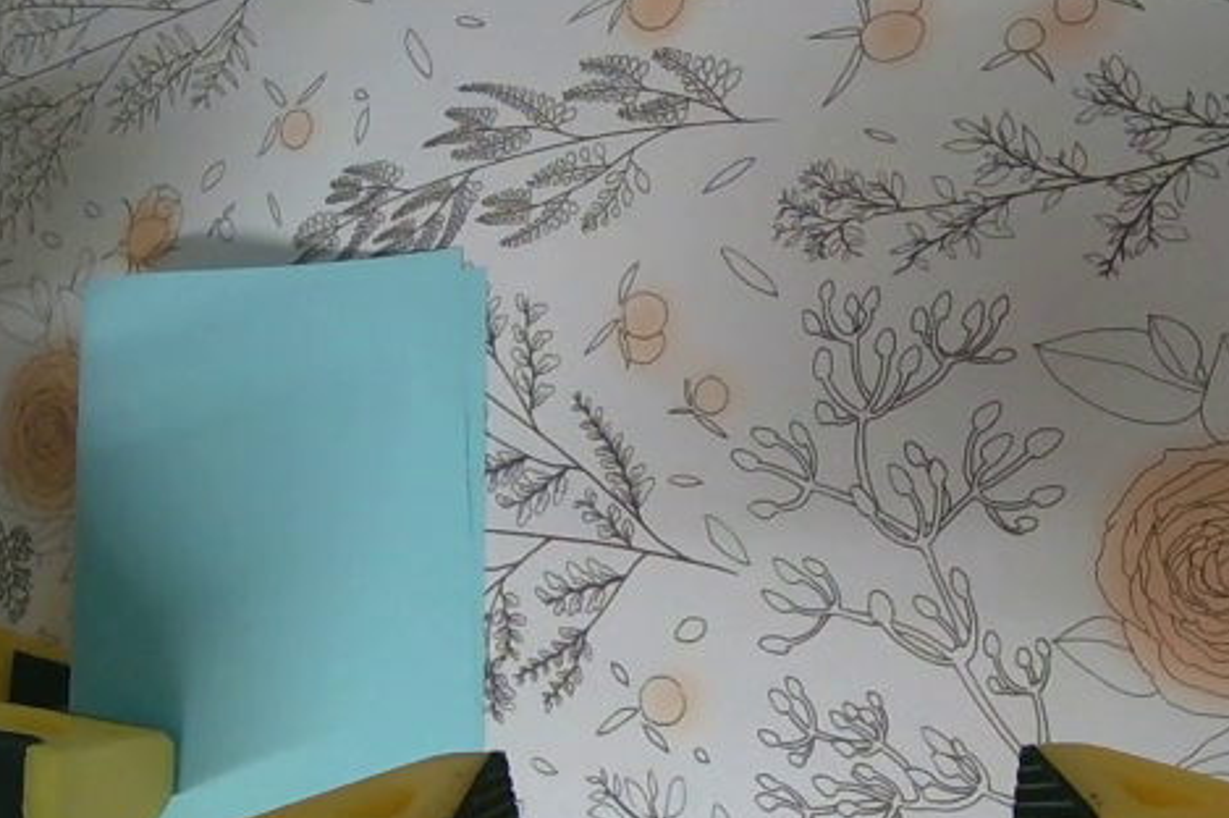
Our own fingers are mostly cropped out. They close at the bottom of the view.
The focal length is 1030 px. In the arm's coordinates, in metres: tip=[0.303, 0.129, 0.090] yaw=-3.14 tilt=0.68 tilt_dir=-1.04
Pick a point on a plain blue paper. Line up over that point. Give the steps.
Plain blue paper: pixel (284, 420)
Spot straight below the gripper: (945, 684)
Error right in the image ≈ -0.129 m
Error up in the image ≈ 0.049 m
Image right, in the arm's axes = (cos(yaw), sin(yaw)) = (cos(-3.14), sin(-3.14)) = (-1.000, -0.002)
Image up, in the arm's axes = (-sin(yaw), cos(yaw)) = (0.002, -1.000)
Move = error right × image right + error up × image up = -0.129 × (-1.000, -0.002) + 0.049 × (0.002, -1.000) = (0.129, -0.049) m
Target = tip + move = (0.303, 0.129) + (0.129, -0.049) = (0.432, 0.080) m
Distance to move = √(0.129² + (-0.049)²) = 0.138 m
Lined up already (within 0.02 m)? 0.138 ≥ 0.02, so no
